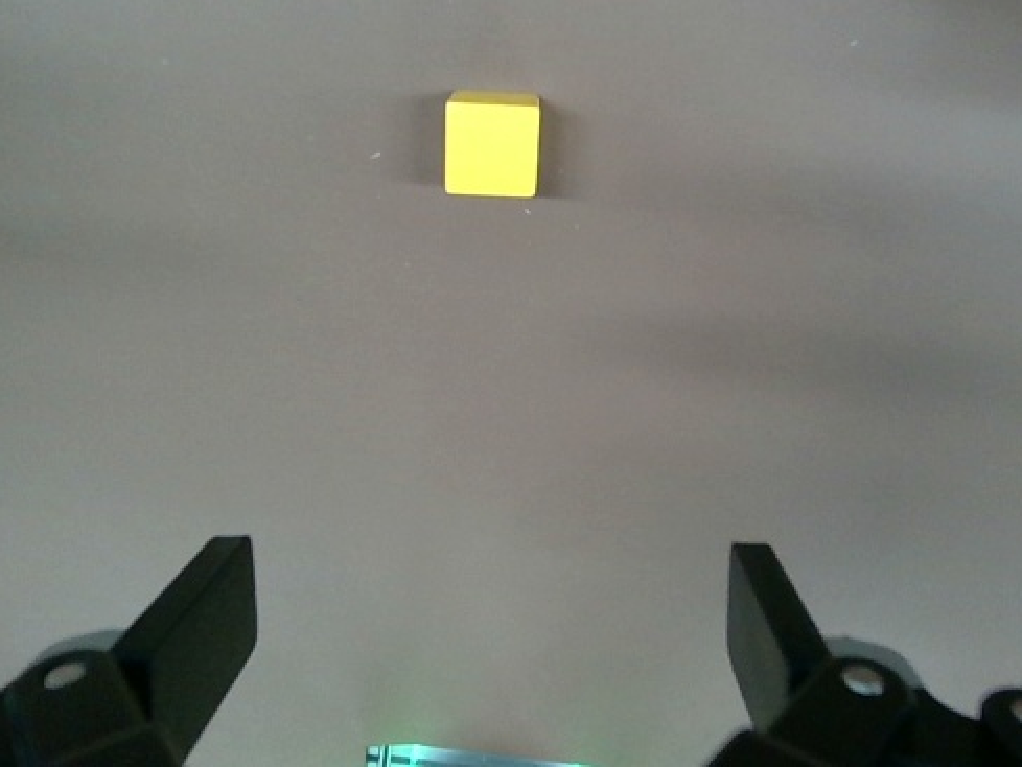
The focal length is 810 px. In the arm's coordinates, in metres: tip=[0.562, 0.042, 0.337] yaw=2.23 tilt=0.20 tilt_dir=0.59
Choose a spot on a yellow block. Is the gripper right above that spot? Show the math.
Yellow block: pixel (490, 124)
Going straight down, the gripper lands at: (536, 192)
Gap right in the picture ≈ -0.023 m
Gap up in the picture ≈ 0.048 m
Picture right, in the arm's axes = (cos(yaw), sin(yaw)) = (cos(2.23), sin(2.23)) = (-0.612, 0.790)
Picture up, in the arm's axes = (-sin(yaw), cos(yaw)) = (-0.790, -0.612)
Move = gap right * picture right + gap up * picture up = -0.023 * (-0.612, 0.790) + 0.048 * (-0.790, -0.612) = (-0.024, -0.048) m
Target = tip + move = (0.562, 0.042) + (-0.024, -0.048) = (0.538, -0.006) m
Distance to move = sqrt((-0.024)^2 + (-0.048)^2) = 0.054 m
Lined up (within 0.02 m)? 0.054 >= 0.02, so no
